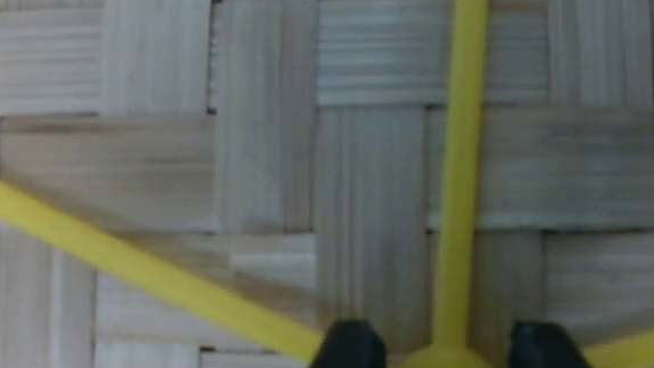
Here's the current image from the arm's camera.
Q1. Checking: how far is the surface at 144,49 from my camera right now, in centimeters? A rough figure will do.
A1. 13cm

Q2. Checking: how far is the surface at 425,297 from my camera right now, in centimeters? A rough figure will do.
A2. 12cm

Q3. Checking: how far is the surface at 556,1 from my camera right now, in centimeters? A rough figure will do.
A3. 12cm

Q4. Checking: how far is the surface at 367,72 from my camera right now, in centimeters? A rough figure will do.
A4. 12cm

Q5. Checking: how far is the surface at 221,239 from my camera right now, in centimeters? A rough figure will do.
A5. 12cm

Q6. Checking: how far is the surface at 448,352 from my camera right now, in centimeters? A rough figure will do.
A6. 11cm

